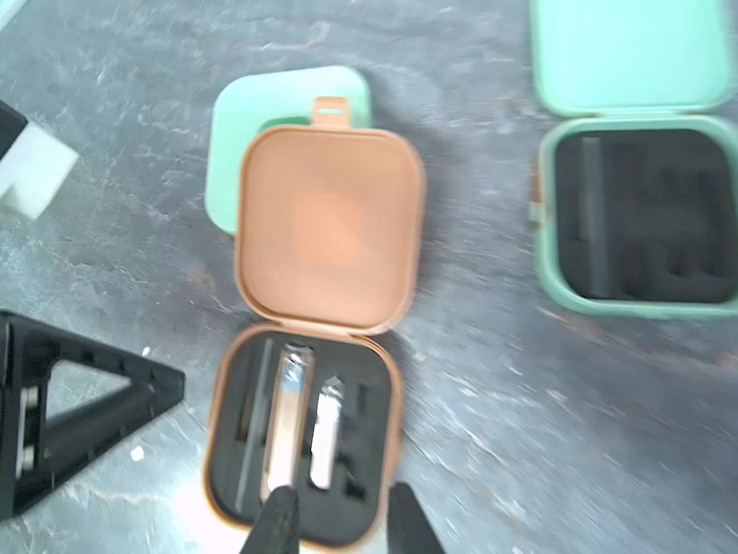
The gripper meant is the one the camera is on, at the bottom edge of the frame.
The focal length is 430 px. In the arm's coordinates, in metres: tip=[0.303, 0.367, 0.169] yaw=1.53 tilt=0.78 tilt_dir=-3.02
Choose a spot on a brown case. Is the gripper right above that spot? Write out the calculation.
Brown case: at (327, 227)
Spot straight below the gripper: (388, 464)
Gap right in the picture ≈ -0.032 m
Gap up in the picture ≈ 0.123 m
Picture right, in the arm's axes = (cos(yaw), sin(yaw)) = (cos(1.53), sin(1.53)) = (0.041, 0.999)
Picture up, in the arm's axes = (-sin(yaw), cos(yaw)) = (-0.999, 0.041)
Move = gap right × picture right + gap up × picture up = -0.032 × (0.041, 0.999) + 0.123 × (-0.999, 0.041) = (-0.124, -0.027) m
Target = tip + move = (0.303, 0.367) + (-0.124, -0.027) = (0.179, 0.340) m
Length of the move = √((-0.124)² + (-0.027)²) = 0.127 m
Lined up (within 0.02 m)? 0.127 ≥ 0.02, so no
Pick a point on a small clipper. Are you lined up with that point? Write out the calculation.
Small clipper: at (323, 445)
Spot straight below the gripper: (388, 464)
Gap right in the picture ≈ -0.036 m
Gap up in the picture ≈ 0.009 m
Picture right, in the arm's axes = (cos(yaw), sin(yaw)) = (cos(1.53), sin(1.53)) = (0.041, 0.999)
Picture up, in the arm's axes = (-sin(yaw), cos(yaw)) = (-0.999, 0.041)
Move = gap right × picture right + gap up × picture up = -0.036 × (0.041, 0.999) + 0.009 × (-0.999, 0.041) = (-0.010, -0.036) m
Target = tip + move = (0.303, 0.367) + (-0.010, -0.036) = (0.293, 0.331) m
Length of the move = √((-0.010)² + (-0.036)²) = 0.037 m
Lined up (within 0.02 m)? 0.037 ≥ 0.02, so no
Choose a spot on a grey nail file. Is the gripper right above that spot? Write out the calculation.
Grey nail file: at (260, 413)
Spot straight below the gripper: (388, 464)
Gap right in the picture ≈ -0.074 m
Gap up in the picture ≈ 0.024 m
Picture right, in the arm's axes = (cos(yaw), sin(yaw)) = (cos(1.53), sin(1.53)) = (0.041, 0.999)
Picture up, in the arm's axes = (-sin(yaw), cos(yaw)) = (-0.999, 0.041)
Move = gap right × picture right + gap up × picture up = -0.074 × (0.041, 0.999) + 0.024 × (-0.999, 0.041) = (-0.027, -0.073) m
Target = tip + move = (0.303, 0.367) + (-0.027, -0.073) = (0.276, 0.294) m
Length of the move = √((-0.027)² + (-0.073)²) = 0.078 m
Lined up (within 0.02 m)? 0.078 ≥ 0.02, so no
